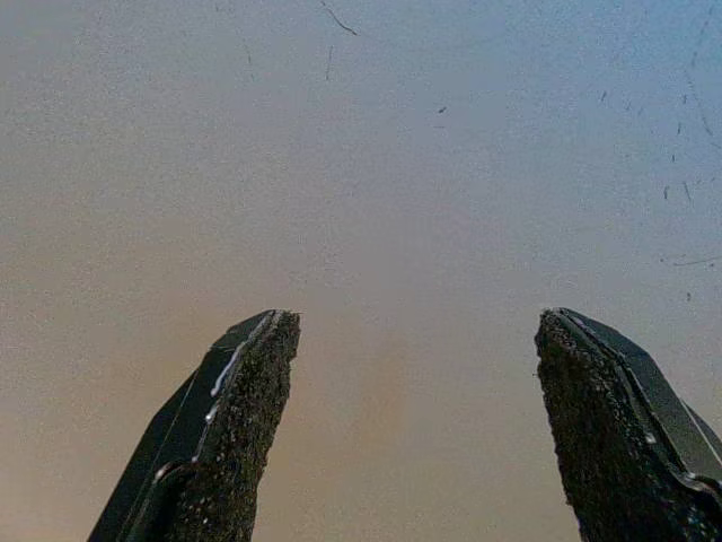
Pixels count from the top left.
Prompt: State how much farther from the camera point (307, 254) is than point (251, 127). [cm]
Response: ~3.5 centimeters

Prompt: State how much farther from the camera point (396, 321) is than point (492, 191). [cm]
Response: ~4.7 centimeters

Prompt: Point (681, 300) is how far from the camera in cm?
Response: ~23.3 centimeters

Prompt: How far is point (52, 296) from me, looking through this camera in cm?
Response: ~26.1 centimeters

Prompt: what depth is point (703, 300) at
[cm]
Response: ~23.3 centimeters

